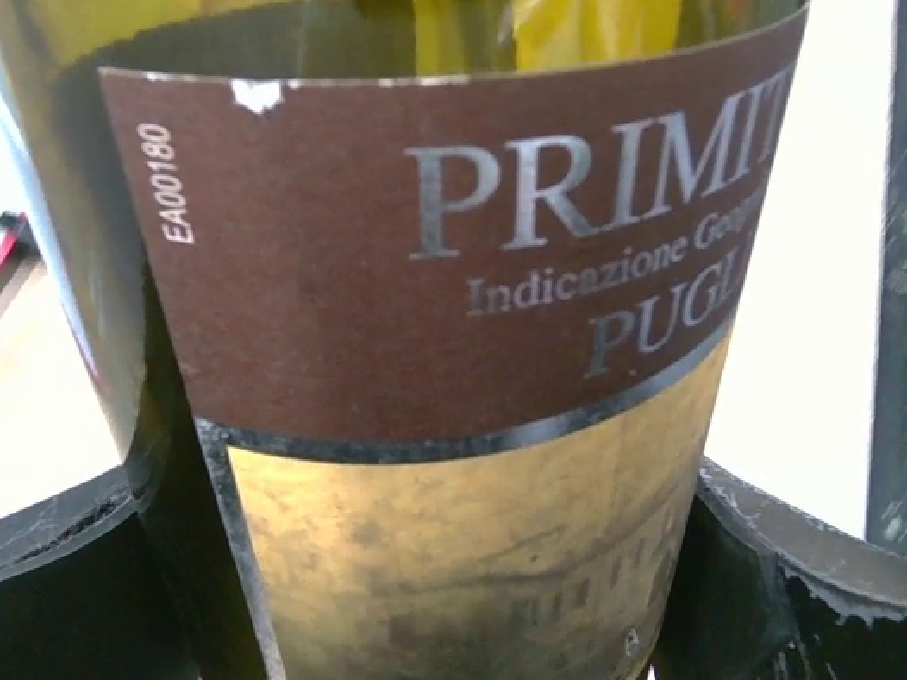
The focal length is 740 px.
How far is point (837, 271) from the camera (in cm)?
38.3
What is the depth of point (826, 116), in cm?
44.0
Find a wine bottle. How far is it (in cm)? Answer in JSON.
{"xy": [397, 109], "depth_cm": 4.2}
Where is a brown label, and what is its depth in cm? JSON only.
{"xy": [447, 247], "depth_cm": 4.7}
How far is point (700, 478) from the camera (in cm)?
10.6
